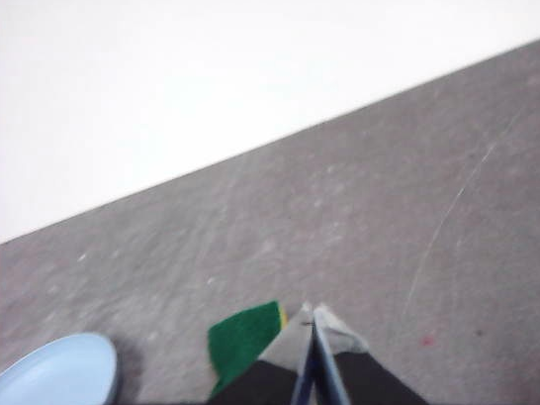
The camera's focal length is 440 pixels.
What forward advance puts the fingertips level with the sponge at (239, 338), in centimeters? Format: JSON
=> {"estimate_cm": 19.0}
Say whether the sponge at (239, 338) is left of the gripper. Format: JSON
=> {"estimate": true}
